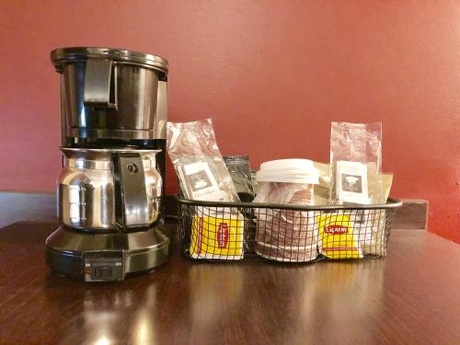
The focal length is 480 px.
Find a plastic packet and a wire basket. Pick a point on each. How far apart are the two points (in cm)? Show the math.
Plastic packet: pixel (199, 162), depth ~ 64.5 cm
Wire basket: pixel (282, 230), depth ~ 59.9 cm
Gap in the image plane ~ 13.8 cm
Depth gap = 64.5 - 59.9 = 4.6 cm
Total distance = sqrt(gap in the image plane**2 + depth gap**2) = sqrt(13.8**2 + 4.6**2) = 14.5 cm
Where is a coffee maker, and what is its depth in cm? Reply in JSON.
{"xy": [109, 163], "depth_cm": 53.9}
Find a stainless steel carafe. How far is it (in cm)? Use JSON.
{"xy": [109, 189], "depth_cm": 53.7}
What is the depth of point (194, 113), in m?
0.775
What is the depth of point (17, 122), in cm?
77.1
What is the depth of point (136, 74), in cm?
54.5
